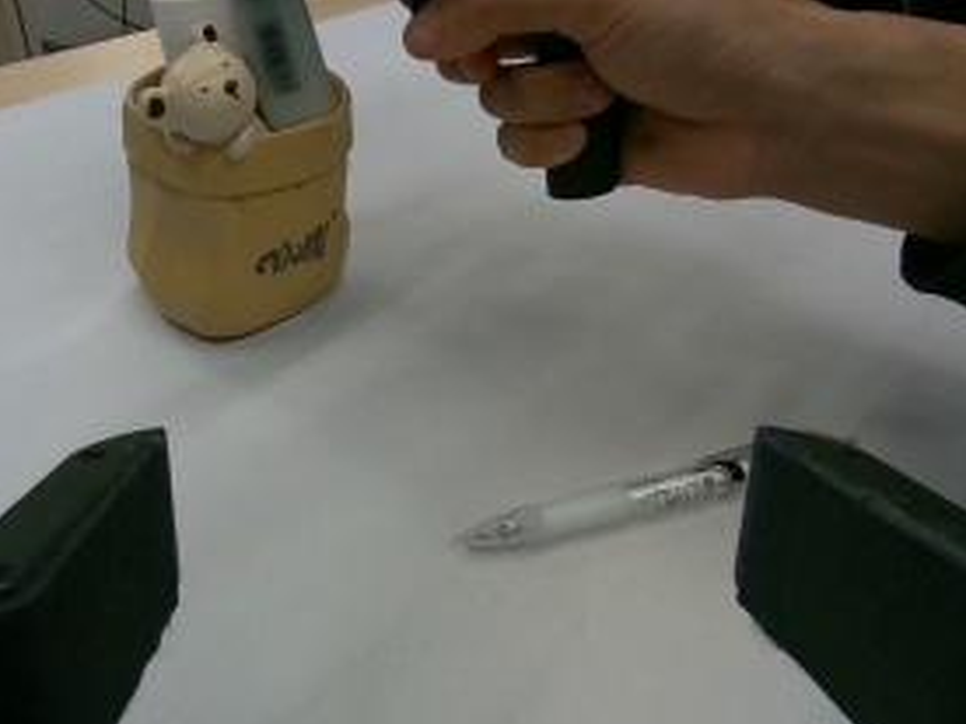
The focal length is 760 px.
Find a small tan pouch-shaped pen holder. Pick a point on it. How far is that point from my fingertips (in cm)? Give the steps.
Where the fingertips would meet: at (463, 467), depth ≈ 11.4 cm
Small tan pouch-shaped pen holder: at (236, 246), depth ≈ 25.5 cm
Forward = object depth − fingertip depth = 25.5 − 11.4 = 14.1 cm
Right of the fingertips ≈ -6.4 cm
Down from the fingertips ≈ -6.5 cm
Straight-line distance = √(forward² + right² + down²) = √(14.1² + (-6.4)² + (-6.5)²) = 16.8 cm
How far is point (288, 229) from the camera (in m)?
0.262
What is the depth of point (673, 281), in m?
0.339
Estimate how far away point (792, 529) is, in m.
0.087
